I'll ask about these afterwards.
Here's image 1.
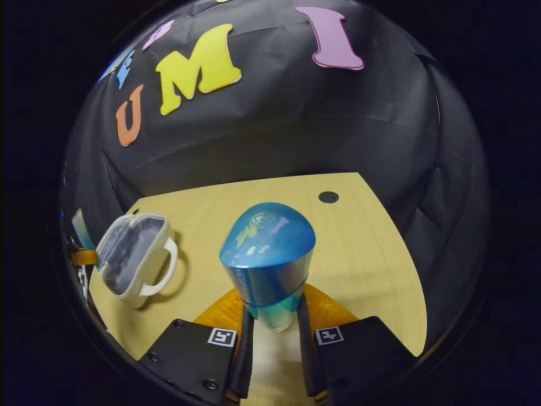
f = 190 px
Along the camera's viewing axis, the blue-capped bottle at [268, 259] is 7 cm out.
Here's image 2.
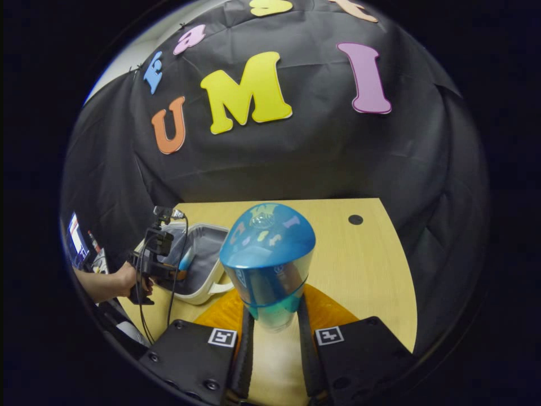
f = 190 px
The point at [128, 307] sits 39 cm from the camera.
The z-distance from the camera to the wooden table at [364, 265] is 43 cm.
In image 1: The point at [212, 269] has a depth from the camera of 34 cm.
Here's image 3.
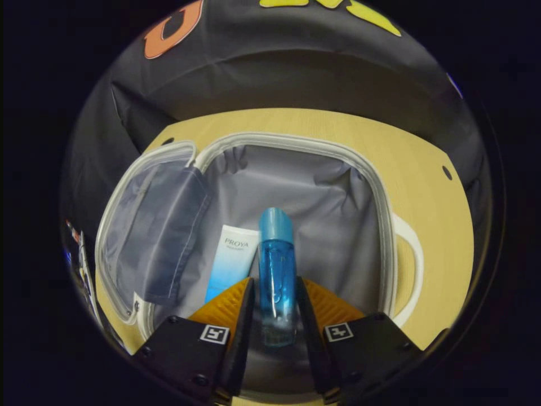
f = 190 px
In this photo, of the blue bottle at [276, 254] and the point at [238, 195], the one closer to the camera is the blue bottle at [276, 254].
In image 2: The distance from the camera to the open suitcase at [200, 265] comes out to 52 cm.
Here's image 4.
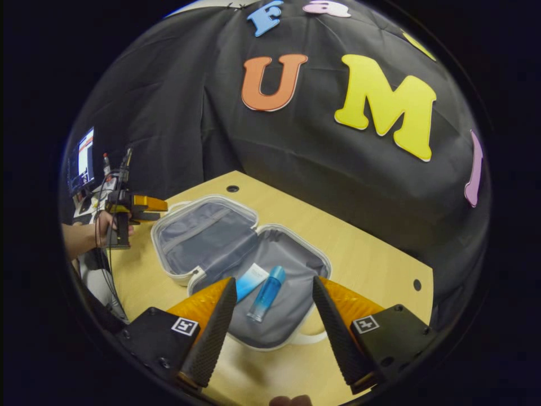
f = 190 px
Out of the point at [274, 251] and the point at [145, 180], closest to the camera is the point at [274, 251].
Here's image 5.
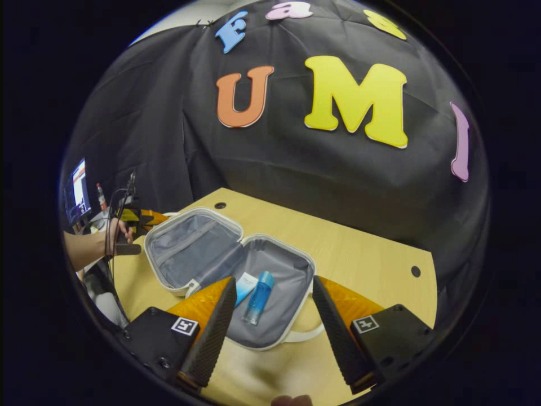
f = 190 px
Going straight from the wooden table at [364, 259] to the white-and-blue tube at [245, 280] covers 37 cm.
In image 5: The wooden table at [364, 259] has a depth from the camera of 50 cm.
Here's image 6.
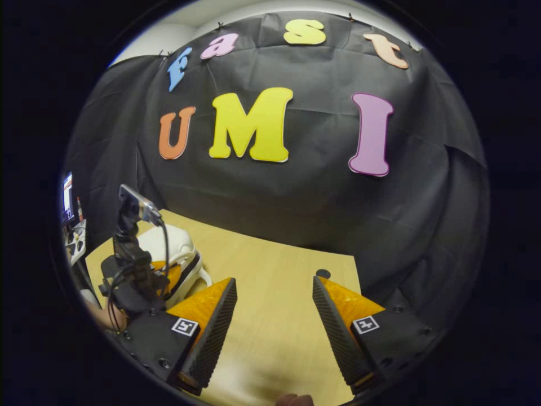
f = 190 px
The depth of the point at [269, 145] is 67 cm.
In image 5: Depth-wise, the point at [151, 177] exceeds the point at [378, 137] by 24 cm.
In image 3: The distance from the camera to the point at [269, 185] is 26 cm.
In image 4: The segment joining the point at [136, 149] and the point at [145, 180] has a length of 20 cm.
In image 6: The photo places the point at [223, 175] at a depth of 77 cm.
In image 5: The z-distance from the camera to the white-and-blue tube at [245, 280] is 39 cm.
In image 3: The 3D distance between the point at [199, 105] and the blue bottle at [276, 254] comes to 54 cm.
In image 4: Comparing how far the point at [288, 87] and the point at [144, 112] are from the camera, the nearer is the point at [288, 87].
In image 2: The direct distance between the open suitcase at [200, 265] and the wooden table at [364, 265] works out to 49 cm.
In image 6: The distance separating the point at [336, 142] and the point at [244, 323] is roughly 70 cm.
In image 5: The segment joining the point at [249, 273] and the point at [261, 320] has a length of 14 cm.
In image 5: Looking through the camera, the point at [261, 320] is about 31 cm away.
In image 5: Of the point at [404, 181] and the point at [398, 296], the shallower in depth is the point at [398, 296].
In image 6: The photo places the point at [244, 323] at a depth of 38 cm.
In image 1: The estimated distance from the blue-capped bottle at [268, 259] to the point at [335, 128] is 61 cm.
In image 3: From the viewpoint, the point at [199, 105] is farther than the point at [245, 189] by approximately 20 cm.
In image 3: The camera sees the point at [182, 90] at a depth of 39 cm.
